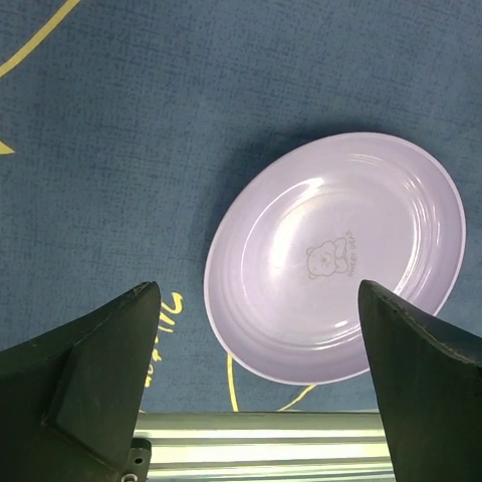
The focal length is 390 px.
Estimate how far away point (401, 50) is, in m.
0.249
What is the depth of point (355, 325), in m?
0.330
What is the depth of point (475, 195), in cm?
30.9
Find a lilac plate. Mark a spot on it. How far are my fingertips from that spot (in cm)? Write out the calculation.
Where the fingertips would meet: at (257, 292), depth: about 14.9 cm
Lilac plate: at (351, 208), depth: about 28.4 cm
Ahead = object depth - fingertip depth = 28.4 - 14.9 = 13.5 cm
Right of the fingertips: about 6.9 cm
Down from the fingertips: about -4.3 cm
Distance = sqrt(ahead^2 + right^2 + down^2) = sqrt(13.5^2 + 6.9^2 + (-4.3)^2) = 15.8 cm
